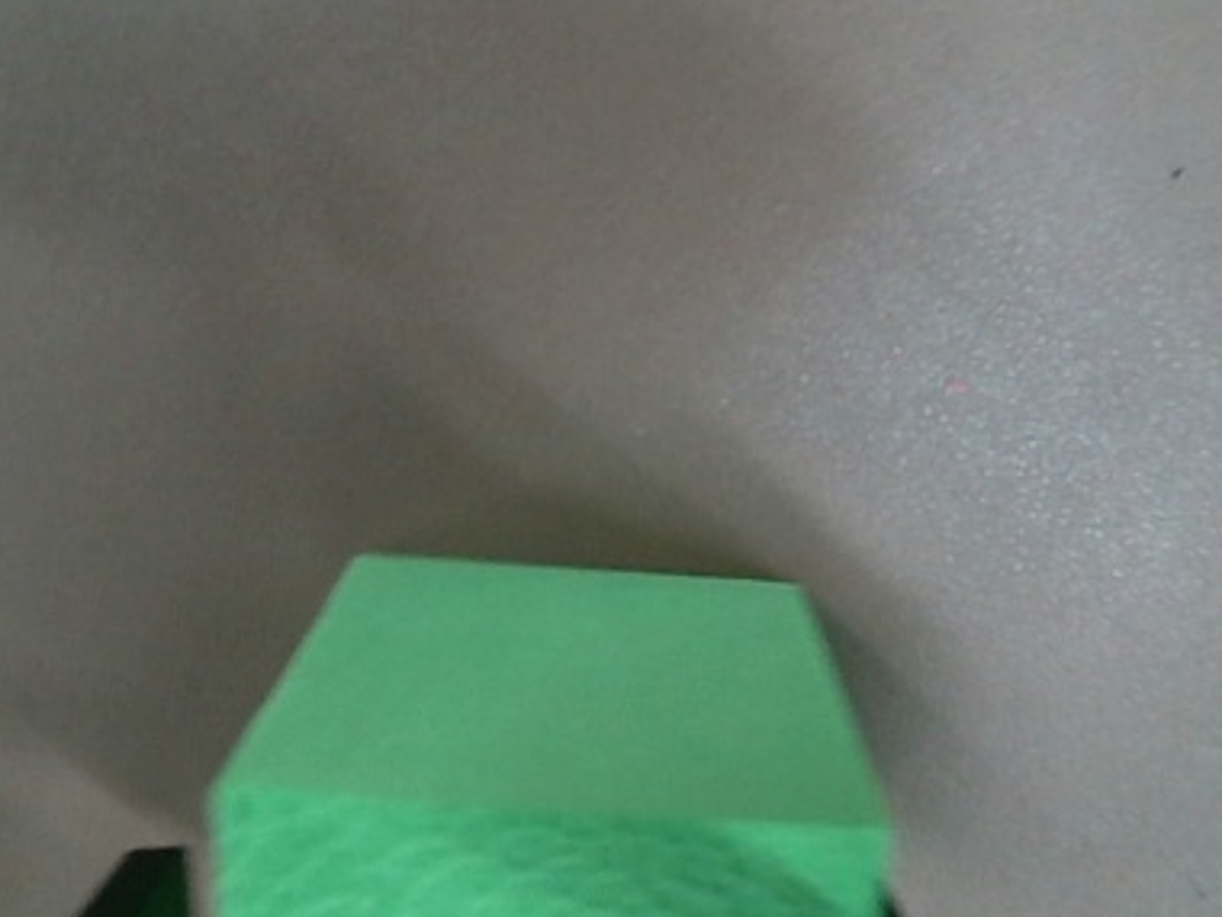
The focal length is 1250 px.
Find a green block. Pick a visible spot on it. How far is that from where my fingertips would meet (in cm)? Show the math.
Where the fingertips would meet: pixel (498, 882), depth ~ 16.4 cm
Green block: pixel (554, 828), depth ~ 10.3 cm
Forward = object depth - fingertip depth = 10.3 - 16.4 = -6.1 cm
Right of the fingertips ~ 0.9 cm
Down from the fingertips ~ -2.7 cm
Total distance = sqrt(forward**2 + right**2 + down**2) = sqrt((-6.1)**2 + 0.9**2 + (-2.7)**2) = 6.7 cm
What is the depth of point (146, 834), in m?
0.17
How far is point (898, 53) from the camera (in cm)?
14.6
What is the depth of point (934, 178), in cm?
14.8
